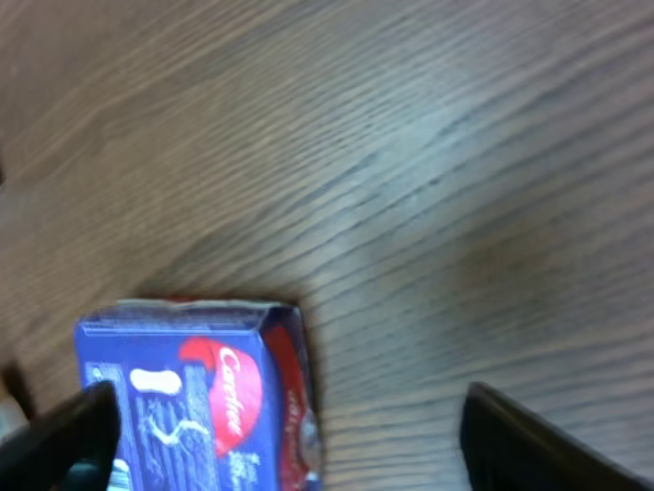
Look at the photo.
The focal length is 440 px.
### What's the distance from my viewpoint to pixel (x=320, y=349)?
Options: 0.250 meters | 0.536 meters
0.250 meters

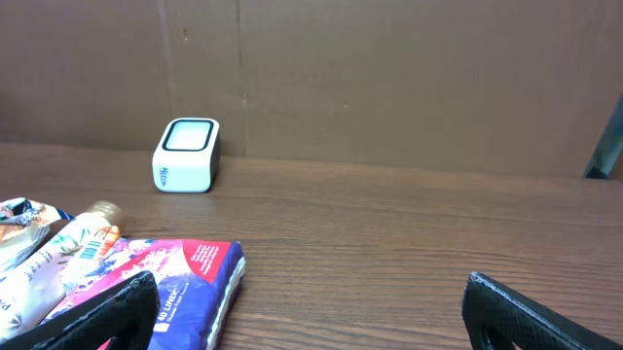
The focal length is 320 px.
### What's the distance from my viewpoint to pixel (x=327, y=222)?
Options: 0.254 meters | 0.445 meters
0.445 meters

